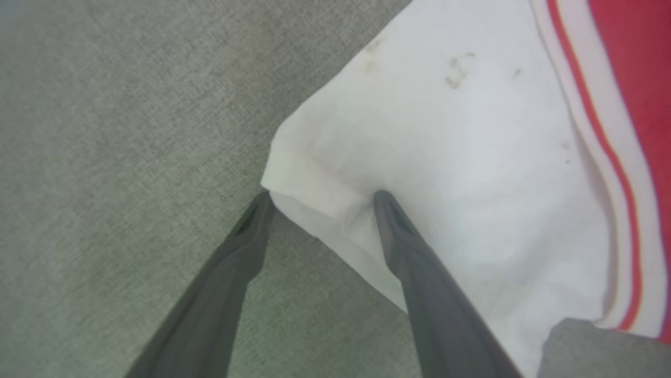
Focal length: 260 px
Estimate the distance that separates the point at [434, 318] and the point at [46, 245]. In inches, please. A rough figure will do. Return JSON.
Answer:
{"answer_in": 5}
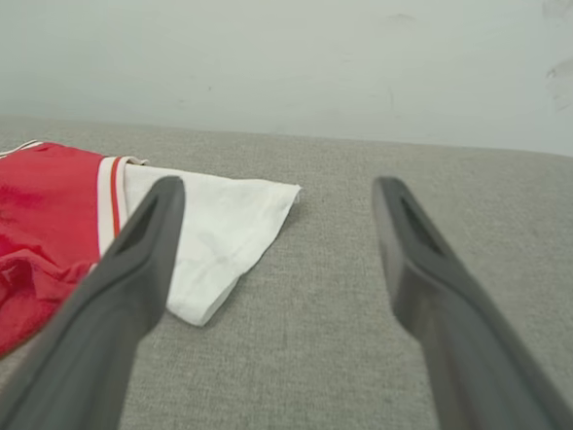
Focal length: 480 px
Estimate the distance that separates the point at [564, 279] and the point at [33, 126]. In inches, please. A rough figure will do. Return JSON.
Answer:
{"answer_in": 17}
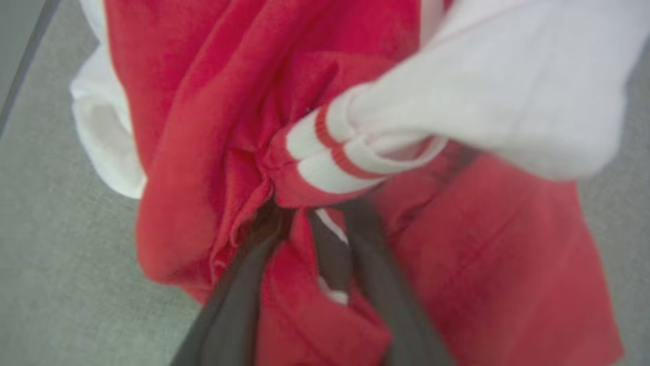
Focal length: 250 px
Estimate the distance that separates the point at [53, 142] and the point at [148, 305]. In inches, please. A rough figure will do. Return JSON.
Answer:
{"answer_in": 3}
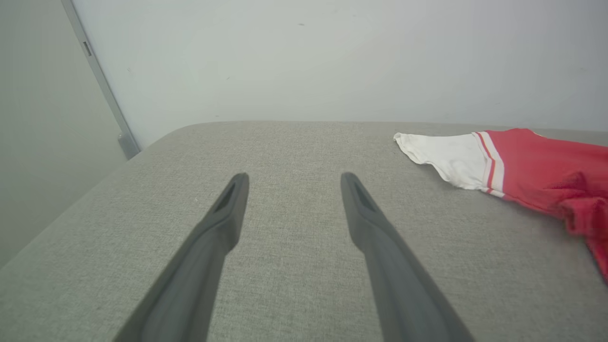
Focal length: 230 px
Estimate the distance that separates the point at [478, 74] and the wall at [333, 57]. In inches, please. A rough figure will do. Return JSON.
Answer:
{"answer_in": 14}
